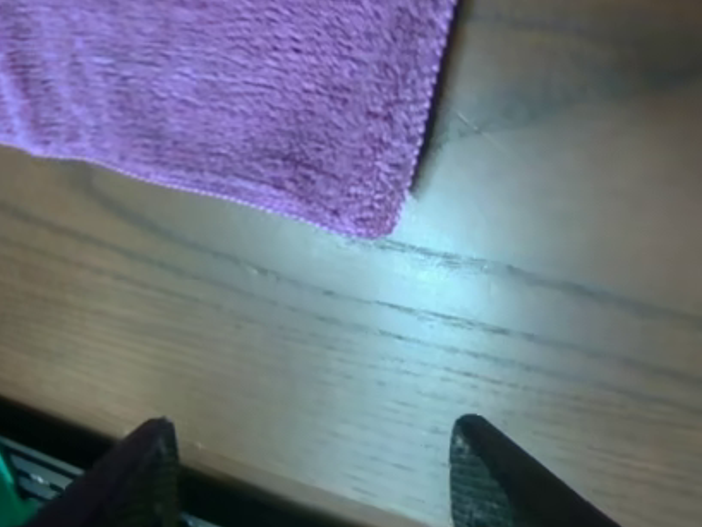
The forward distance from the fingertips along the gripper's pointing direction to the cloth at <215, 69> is 9.4 centimetres.
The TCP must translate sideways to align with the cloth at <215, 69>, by 2.7 centimetres to the left.
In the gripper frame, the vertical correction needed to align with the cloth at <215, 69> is 5.3 centimetres up.
